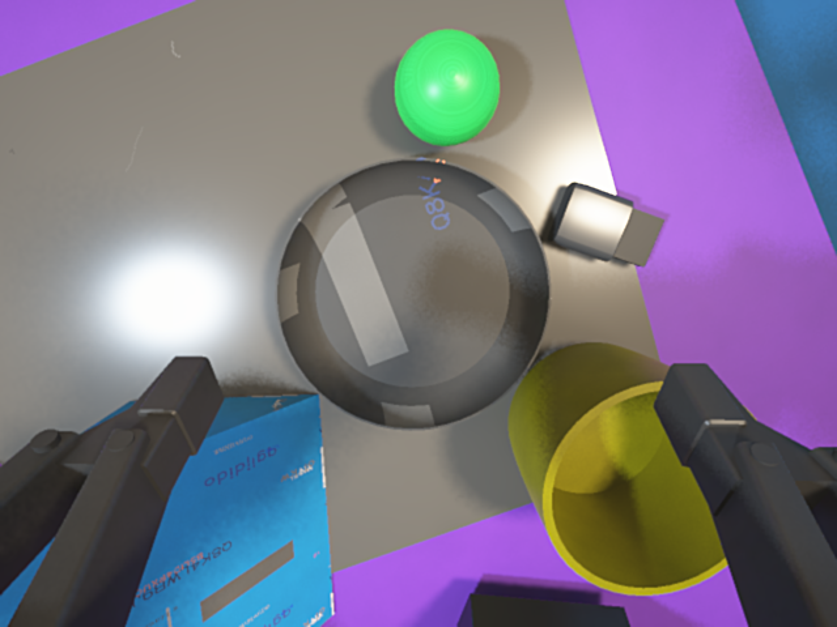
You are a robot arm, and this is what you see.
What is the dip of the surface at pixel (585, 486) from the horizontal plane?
2 degrees
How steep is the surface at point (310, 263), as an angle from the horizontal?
36 degrees
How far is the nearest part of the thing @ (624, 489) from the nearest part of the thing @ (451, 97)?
10.8 cm
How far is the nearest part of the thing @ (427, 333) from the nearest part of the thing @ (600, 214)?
1.2 cm
